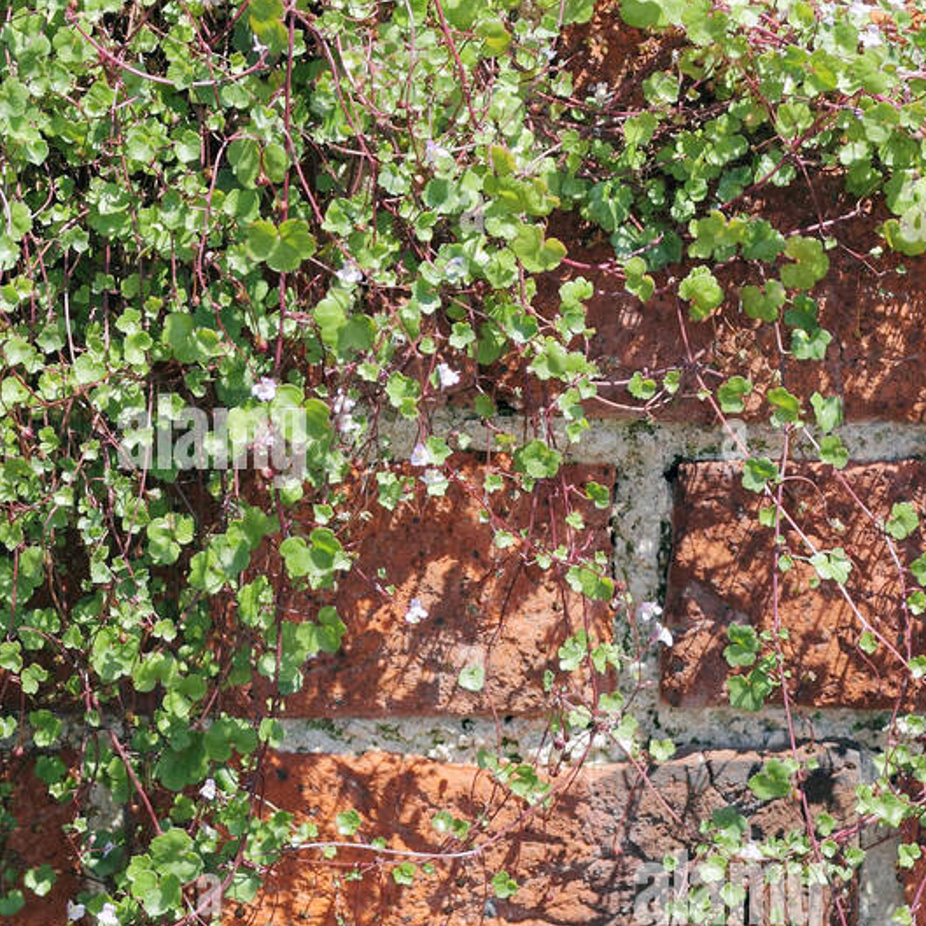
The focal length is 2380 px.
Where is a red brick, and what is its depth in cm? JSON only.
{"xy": [457, 904], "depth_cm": 67.0}
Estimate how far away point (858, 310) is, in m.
0.66
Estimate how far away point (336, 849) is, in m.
0.67
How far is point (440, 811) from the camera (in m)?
0.66
